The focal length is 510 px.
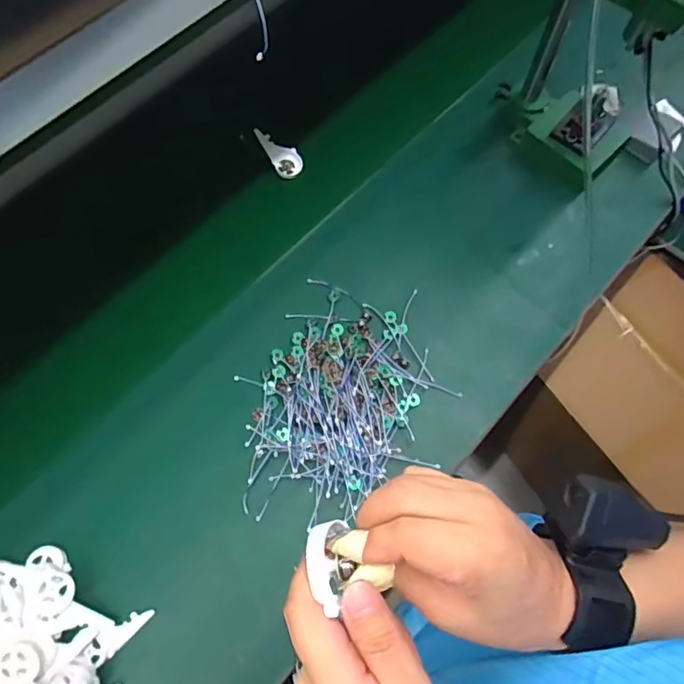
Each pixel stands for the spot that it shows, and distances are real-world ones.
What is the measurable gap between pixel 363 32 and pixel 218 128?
0.427 m

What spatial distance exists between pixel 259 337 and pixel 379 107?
578 mm

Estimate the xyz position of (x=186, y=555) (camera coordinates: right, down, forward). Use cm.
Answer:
(-19.2, 26.5, 63.1)

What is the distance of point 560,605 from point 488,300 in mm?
567

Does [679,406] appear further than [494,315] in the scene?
Yes

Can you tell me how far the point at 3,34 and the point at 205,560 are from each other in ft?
1.833

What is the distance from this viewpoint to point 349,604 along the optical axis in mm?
248

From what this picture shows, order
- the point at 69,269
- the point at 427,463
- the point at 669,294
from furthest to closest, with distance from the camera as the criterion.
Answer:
the point at 69,269
the point at 669,294
the point at 427,463

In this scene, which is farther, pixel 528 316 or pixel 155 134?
pixel 155 134

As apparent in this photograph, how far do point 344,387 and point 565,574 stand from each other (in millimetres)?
416

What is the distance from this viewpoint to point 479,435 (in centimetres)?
67.9

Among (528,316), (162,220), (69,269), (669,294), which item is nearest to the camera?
(528,316)

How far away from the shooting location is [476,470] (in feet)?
4.490

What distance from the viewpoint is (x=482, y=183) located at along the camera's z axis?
835 mm

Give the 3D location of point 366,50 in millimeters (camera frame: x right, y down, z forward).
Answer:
(59, -704, 1233)

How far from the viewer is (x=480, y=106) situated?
882 mm

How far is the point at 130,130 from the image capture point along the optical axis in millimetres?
1252

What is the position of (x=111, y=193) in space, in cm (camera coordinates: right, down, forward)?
(-57.8, -37.2, 128.0)

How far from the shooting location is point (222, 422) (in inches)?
26.75

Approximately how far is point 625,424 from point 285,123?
3.502 feet

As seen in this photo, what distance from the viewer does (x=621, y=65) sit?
0.878 m

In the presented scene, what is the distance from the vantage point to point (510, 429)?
1370mm

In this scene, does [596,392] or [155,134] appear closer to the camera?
[596,392]
